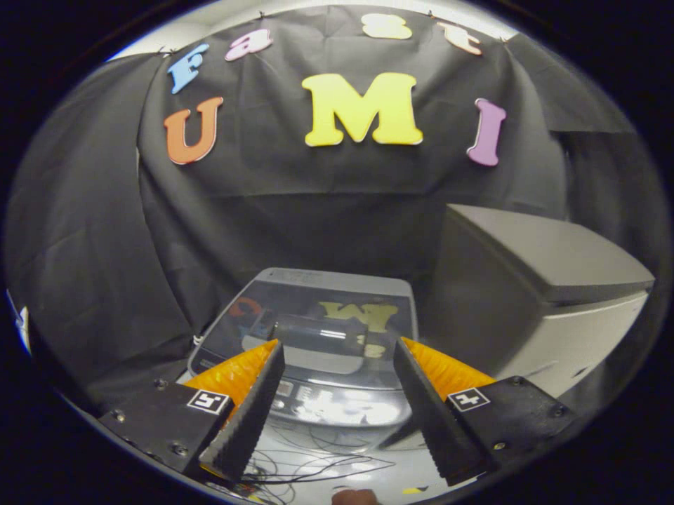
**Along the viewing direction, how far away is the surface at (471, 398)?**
5.9 cm

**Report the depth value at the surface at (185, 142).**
41.9 cm

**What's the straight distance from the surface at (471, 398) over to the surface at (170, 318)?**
91.8 cm

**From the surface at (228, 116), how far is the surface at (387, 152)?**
38.6 cm

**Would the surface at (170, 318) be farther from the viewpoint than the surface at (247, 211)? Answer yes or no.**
yes

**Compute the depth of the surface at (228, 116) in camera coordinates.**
39.2 cm

